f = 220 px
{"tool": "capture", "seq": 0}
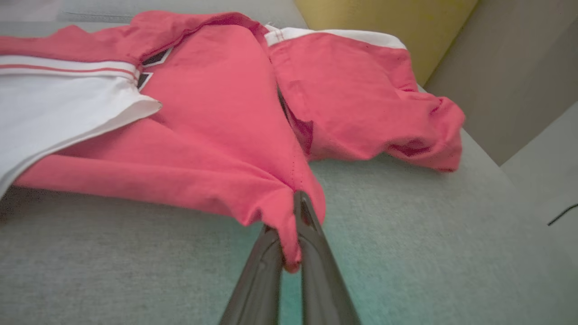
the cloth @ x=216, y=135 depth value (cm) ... 14
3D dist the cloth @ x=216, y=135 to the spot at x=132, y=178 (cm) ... 5
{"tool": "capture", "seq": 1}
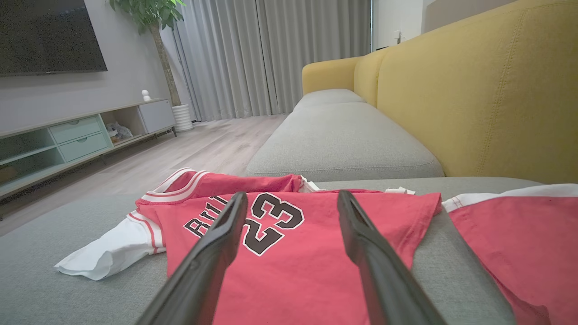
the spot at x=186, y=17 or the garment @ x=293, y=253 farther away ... spot at x=186, y=17
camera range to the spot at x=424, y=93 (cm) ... 72
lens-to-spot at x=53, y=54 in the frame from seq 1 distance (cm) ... 178
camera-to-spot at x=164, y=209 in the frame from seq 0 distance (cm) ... 13
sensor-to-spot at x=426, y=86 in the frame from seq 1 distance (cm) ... 71
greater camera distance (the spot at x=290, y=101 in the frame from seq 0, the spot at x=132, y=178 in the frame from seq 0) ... spot at x=290, y=101 in the frame from seq 0
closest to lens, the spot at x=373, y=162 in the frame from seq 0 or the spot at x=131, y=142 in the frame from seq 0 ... spot at x=131, y=142 in the frame from seq 0
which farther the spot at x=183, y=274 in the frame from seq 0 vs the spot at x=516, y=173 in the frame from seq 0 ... spot at x=516, y=173 in the frame from seq 0
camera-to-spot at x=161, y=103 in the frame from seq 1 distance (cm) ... 265
